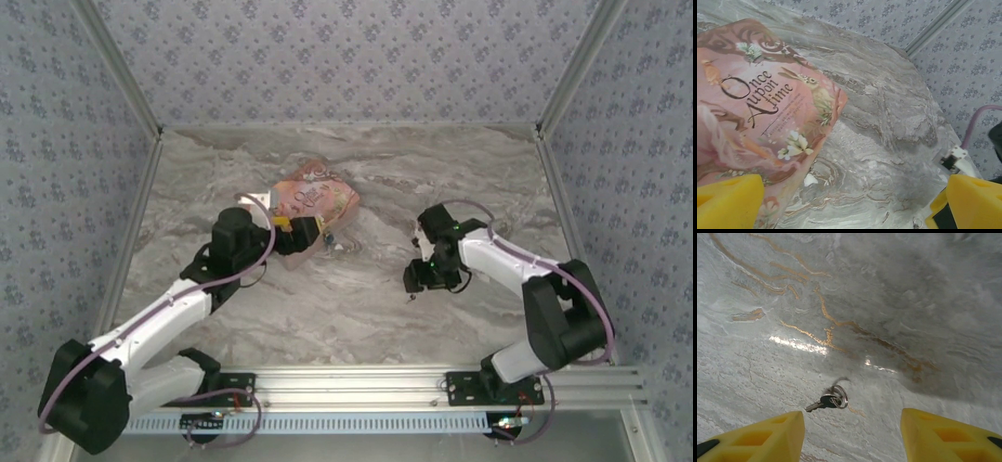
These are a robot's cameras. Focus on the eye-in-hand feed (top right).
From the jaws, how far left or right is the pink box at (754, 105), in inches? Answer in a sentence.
With respect to the gripper tips, the lateral displacement of the pink box at (754, 105) is 4.1 in to the left.
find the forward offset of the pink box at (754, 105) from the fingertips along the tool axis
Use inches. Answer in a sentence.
Only counting the approach direction, the pink box at (754, 105) is forward of the fingertip plane by 4.3 in.
